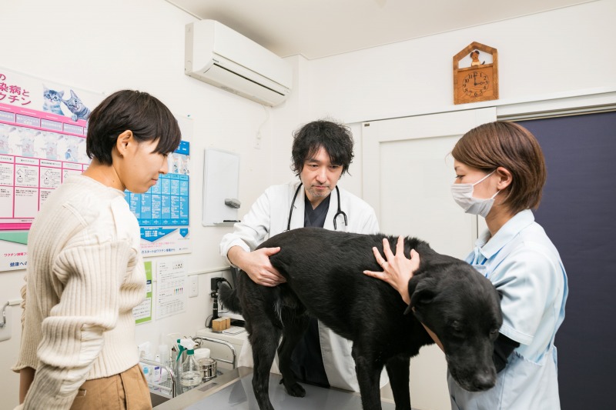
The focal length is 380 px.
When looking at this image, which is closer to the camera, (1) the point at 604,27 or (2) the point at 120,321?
(2) the point at 120,321

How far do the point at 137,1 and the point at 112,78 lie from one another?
21.8 inches

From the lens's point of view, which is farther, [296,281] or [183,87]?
[183,87]

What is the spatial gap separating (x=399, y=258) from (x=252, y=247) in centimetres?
85

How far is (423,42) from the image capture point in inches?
123

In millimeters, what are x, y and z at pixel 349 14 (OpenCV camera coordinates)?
(310, -1413, 2803)

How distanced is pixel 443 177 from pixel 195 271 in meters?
2.02

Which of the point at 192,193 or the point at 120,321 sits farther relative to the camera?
the point at 192,193

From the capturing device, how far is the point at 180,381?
2.16 m

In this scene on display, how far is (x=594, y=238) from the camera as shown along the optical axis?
262 cm

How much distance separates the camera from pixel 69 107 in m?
1.99

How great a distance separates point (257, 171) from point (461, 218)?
1746 mm

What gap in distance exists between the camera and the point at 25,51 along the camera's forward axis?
5.97ft

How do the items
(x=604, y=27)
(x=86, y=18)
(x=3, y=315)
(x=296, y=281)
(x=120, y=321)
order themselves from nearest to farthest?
1. (x=120, y=321)
2. (x=296, y=281)
3. (x=3, y=315)
4. (x=86, y=18)
5. (x=604, y=27)

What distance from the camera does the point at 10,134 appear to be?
1.75 m

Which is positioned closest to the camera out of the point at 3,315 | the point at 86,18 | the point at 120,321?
the point at 120,321

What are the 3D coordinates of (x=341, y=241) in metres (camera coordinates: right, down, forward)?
(0.11, 0.12, 1.24)

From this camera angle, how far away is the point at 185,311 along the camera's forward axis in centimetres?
264

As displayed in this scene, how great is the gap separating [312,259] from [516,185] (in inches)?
25.4

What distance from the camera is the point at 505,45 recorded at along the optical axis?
9.32 ft

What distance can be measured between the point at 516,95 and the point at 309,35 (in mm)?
1673

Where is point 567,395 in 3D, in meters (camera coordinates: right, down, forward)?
(1.81, 1.33, 2.64)

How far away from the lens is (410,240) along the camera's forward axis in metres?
1.19
